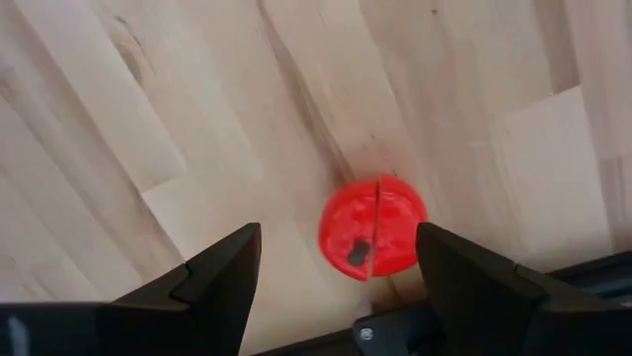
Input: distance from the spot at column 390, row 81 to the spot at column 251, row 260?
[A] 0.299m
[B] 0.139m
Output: [B]
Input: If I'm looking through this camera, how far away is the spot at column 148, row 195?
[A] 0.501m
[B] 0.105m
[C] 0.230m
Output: [C]
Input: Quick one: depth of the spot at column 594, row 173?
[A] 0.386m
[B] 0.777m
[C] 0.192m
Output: [C]
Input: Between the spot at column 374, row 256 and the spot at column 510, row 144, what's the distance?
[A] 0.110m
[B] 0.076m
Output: [A]
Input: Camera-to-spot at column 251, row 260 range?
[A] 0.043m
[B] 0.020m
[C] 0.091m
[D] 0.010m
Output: [C]
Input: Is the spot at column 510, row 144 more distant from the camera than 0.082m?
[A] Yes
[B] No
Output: [A]
